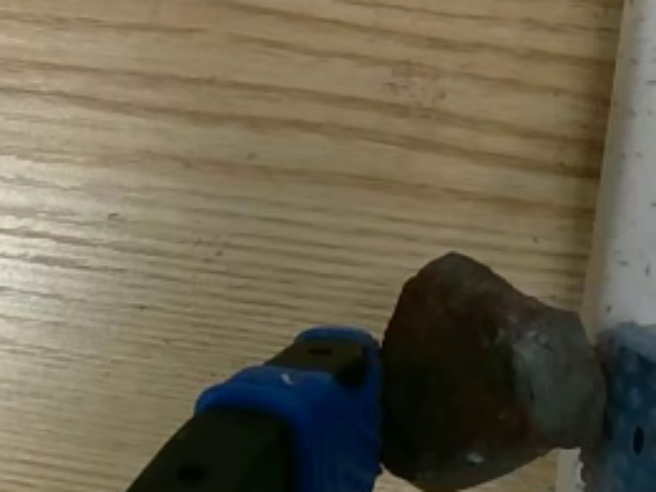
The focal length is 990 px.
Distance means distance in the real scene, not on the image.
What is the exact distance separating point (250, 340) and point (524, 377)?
0.132 ft

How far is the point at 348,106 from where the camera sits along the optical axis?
4.77 inches

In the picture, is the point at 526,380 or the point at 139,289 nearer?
the point at 526,380

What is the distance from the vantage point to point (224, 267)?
133 millimetres

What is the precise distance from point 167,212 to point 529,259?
4.7cm

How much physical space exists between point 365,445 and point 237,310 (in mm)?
25

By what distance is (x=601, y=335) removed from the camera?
127 mm

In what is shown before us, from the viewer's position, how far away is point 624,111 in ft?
0.325

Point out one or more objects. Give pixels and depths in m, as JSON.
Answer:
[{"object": "dark reddish-brown mineral", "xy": [481, 372], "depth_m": 0.119}]

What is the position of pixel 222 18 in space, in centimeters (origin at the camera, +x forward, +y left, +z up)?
(12.1, 1.2, 2.6)

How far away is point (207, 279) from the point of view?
135 mm

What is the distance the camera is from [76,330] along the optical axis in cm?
14.3

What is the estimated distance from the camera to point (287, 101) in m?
0.123

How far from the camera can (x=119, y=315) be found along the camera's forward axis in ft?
0.460

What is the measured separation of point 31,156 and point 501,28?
0.063 meters

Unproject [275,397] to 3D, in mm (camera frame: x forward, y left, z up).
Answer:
(113, 6, -17)
